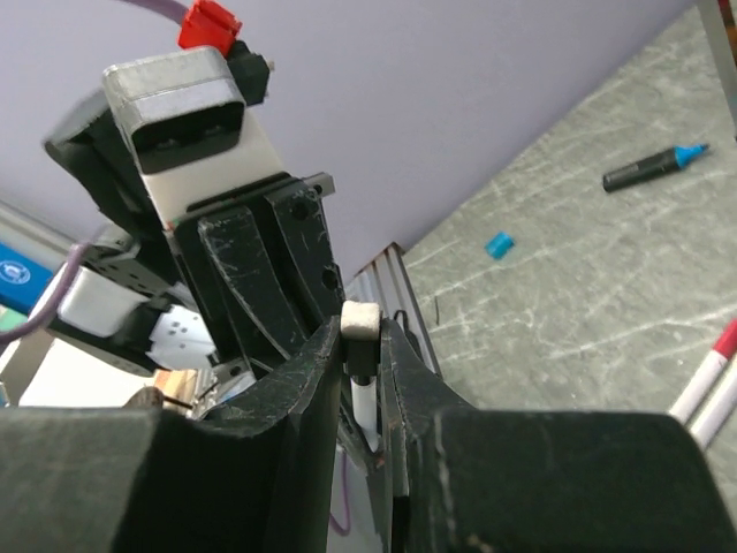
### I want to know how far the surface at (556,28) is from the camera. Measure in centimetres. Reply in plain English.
From the viewpoint of this photo, the surface at (556,28) is 58.6 centimetres away.

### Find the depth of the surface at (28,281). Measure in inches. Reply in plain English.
In camera coordinates, the surface at (28,281) has a depth of 95.9 inches.

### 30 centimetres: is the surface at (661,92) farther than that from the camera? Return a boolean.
True

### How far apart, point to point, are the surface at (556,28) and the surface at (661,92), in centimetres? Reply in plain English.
The vector from the surface at (556,28) to the surface at (661,92) has a length of 15.9 centimetres.

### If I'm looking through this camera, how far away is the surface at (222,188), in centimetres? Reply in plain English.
From where the picture was taken, the surface at (222,188) is about 19.6 centimetres away.

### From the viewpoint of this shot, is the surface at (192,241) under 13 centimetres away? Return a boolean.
False

